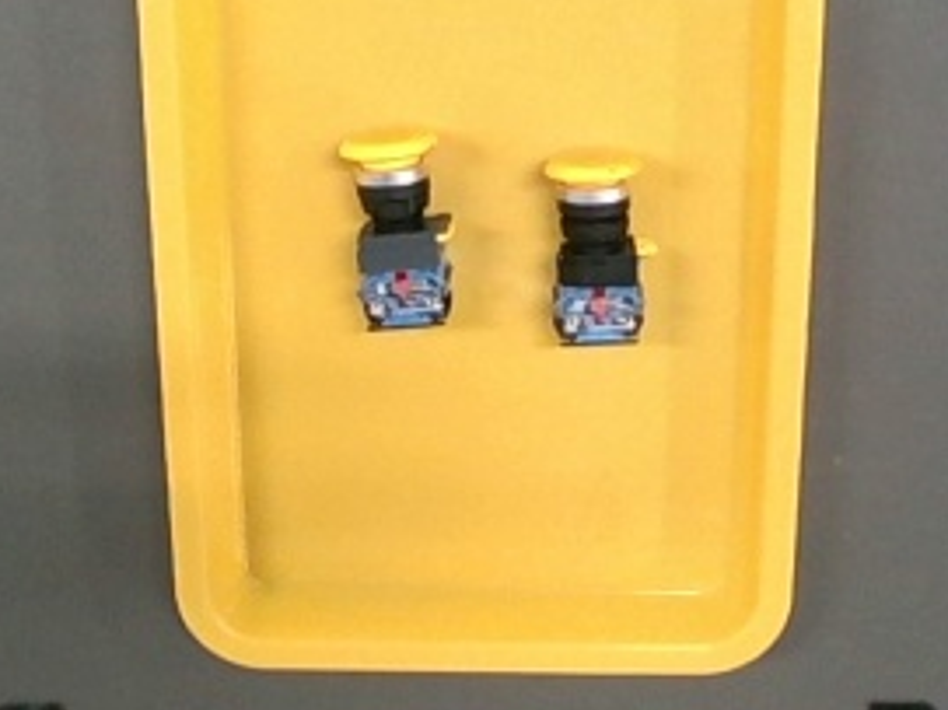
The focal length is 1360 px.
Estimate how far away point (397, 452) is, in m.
0.59
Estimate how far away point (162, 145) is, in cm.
53.5
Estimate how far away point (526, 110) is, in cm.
55.8
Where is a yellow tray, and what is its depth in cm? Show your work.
Position in the image: (470, 494)
Endpoints: (156, 270), (806, 277)
Size in pixels = √((806 − 156)² + (277 − 270)²) = 650 px
Actual size ≈ 26.3 cm
Distance from the camera = focal length × actual size / size in pixels = 1360 × 26.3 / 650 = 55.0 cm
